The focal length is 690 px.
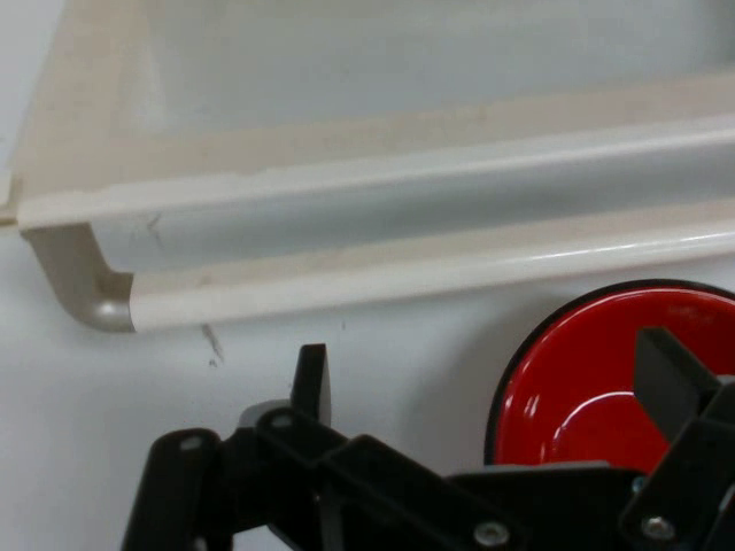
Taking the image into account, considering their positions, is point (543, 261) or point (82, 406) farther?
point (82, 406)

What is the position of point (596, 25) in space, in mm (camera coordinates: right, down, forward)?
(135, -148, 415)

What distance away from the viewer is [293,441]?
0.126m

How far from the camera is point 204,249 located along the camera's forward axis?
36.8 centimetres

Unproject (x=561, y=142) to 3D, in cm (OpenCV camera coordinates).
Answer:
(5.7, -3.9, 20.5)

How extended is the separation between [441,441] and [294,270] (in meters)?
0.152

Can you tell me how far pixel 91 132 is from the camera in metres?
0.228

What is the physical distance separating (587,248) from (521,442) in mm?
112

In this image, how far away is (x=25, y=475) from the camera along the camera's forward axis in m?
0.335

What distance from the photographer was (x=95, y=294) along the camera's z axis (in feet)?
0.740

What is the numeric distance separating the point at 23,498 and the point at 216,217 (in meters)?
0.165

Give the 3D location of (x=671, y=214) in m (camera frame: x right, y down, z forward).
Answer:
(0.097, -0.019, 0.224)

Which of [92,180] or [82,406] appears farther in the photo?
[82,406]

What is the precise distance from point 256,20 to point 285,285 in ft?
0.819

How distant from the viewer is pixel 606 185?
38.1 centimetres

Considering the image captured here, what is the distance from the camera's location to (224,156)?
0.211 meters

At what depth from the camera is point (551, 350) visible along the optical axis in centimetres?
29.1

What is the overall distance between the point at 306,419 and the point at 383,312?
0.729 ft

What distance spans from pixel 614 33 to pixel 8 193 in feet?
1.137

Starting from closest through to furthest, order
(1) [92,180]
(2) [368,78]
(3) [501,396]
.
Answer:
(1) [92,180]
(3) [501,396]
(2) [368,78]

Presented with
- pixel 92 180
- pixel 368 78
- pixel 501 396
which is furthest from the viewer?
pixel 368 78

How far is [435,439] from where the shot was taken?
33.7cm
